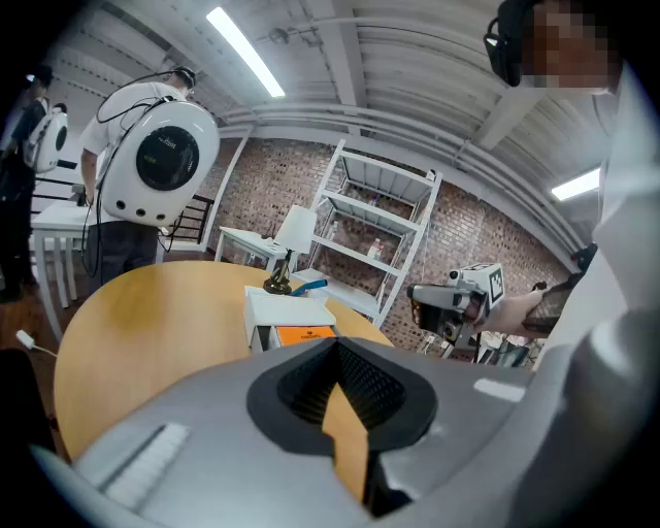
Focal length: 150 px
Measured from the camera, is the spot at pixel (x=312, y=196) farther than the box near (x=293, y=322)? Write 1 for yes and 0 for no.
1
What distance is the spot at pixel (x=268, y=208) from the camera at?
238.5 cm
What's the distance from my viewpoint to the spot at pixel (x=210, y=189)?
274.3 cm
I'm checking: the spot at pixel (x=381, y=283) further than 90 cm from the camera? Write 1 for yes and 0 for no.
1
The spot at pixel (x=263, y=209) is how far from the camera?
240.7 cm
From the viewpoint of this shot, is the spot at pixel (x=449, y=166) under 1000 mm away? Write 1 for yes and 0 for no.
0
